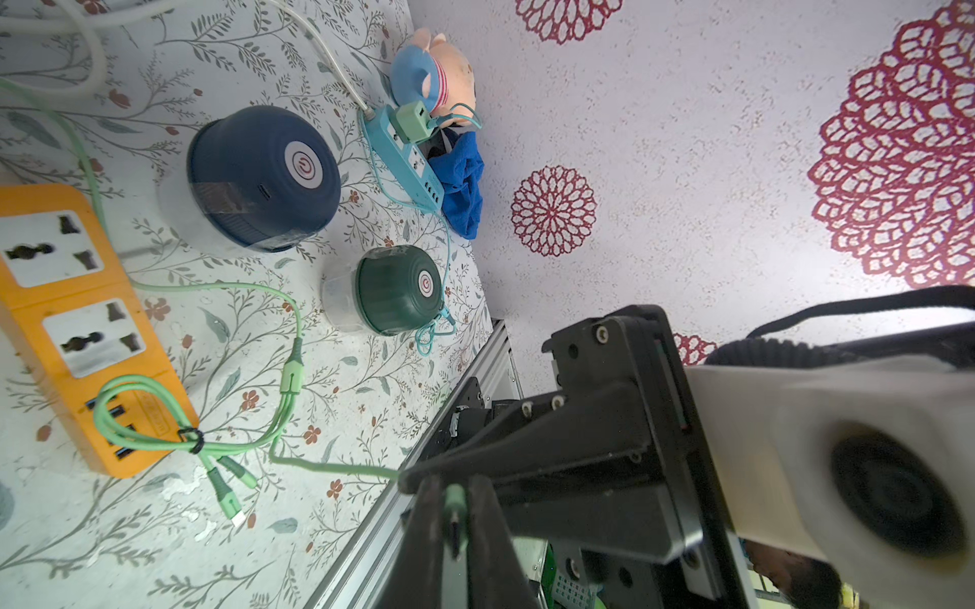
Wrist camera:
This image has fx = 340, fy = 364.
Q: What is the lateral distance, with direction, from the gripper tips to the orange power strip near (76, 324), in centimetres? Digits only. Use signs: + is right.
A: -21.1
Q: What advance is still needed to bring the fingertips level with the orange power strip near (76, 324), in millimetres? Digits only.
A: 98
